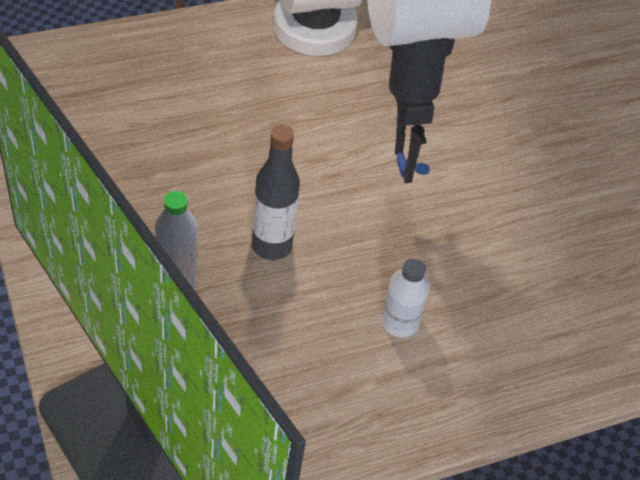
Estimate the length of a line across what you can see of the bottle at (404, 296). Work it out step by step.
Physical span ≈ 5.1 cm
Opposite edges: (387, 292), (425, 302)
Apparent span = √((425 − 387)² + (302 − 292)²) = 39 px
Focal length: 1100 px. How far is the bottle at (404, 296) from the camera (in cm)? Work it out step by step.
Distance = focal length × physical span ÷ apparent span = 1100 × 5.1 ÷ 39 = 143.8 cm
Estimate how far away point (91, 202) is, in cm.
107.2
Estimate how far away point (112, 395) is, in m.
1.396
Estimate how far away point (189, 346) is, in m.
0.994
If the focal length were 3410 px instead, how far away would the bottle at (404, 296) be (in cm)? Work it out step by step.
Distance = focal length × physical span ÷ apparent span = 3410 × 5.1 ÷ 39 = 445.9 cm
